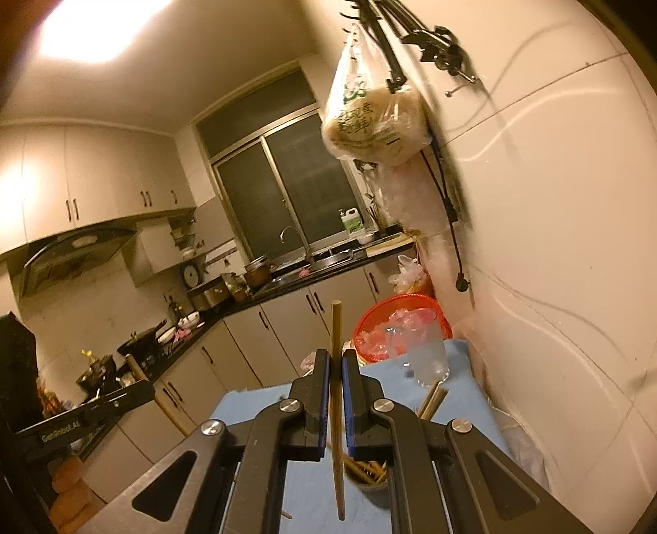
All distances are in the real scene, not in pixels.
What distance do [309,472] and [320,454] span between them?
411 millimetres

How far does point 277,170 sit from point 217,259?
38.13 inches

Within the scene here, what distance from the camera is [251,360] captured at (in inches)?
72.01

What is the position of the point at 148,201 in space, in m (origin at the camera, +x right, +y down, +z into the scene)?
(-1.349, -0.648, 1.416)

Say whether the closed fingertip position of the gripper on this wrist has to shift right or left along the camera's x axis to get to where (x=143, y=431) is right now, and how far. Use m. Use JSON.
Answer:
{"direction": "left", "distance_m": 0.880}

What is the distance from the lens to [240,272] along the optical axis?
2.172m

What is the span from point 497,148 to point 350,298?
134.1 cm

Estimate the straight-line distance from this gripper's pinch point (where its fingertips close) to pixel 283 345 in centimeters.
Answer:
168.8

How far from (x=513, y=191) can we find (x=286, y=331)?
1.601 m

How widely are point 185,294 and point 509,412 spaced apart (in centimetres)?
239.4

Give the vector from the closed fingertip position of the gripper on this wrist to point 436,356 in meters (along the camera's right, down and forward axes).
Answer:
(0.201, 0.093, 0.320)

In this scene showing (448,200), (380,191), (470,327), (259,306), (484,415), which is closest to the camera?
(484,415)

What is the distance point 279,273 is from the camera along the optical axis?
6.913ft

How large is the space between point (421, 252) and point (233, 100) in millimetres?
2119

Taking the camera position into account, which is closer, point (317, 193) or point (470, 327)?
point (470, 327)

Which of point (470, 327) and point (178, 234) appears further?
point (178, 234)

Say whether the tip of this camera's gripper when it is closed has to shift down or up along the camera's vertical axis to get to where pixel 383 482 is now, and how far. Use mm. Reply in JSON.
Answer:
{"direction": "down", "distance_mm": 191}

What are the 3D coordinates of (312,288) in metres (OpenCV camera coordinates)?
(-0.123, -0.005, 1.571)

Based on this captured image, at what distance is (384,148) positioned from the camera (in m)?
0.461

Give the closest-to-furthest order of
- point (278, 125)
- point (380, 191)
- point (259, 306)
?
point (380, 191) → point (259, 306) → point (278, 125)

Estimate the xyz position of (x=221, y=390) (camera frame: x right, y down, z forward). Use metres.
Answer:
(-0.726, 0.656, 1.450)

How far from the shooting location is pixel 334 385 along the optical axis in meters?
0.114

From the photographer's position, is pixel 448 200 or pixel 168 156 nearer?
pixel 448 200

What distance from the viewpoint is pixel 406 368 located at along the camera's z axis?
0.553 metres

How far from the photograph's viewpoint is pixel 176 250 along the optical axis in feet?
5.734

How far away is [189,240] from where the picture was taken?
6.751 feet

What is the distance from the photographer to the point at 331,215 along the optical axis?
2.046 metres
